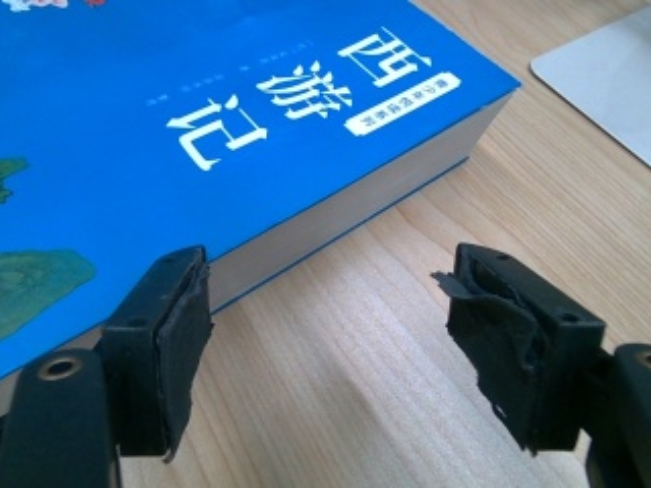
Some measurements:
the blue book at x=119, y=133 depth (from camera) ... 5 in.
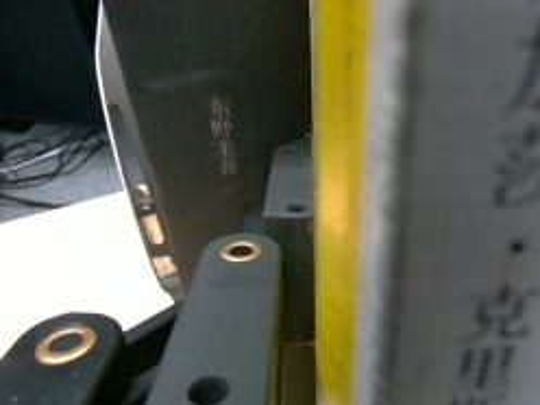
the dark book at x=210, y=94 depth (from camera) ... 4 in.
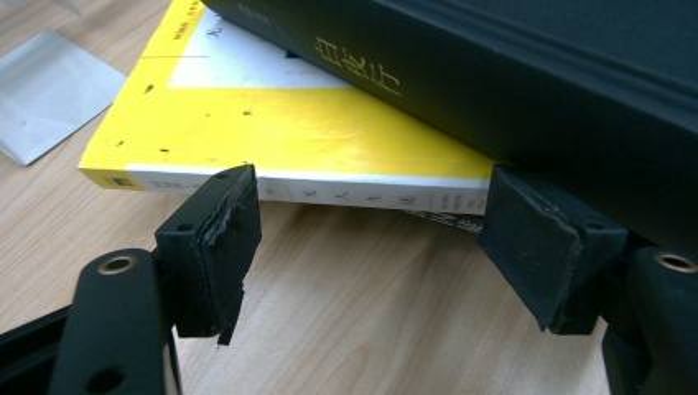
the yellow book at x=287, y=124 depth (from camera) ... 5 in.
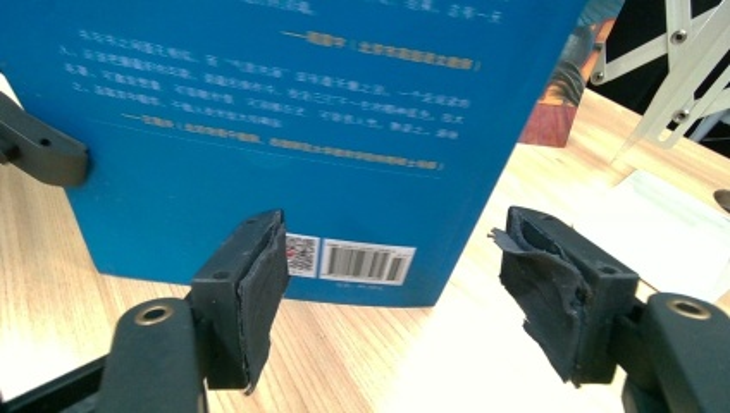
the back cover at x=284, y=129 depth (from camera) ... 5 in.
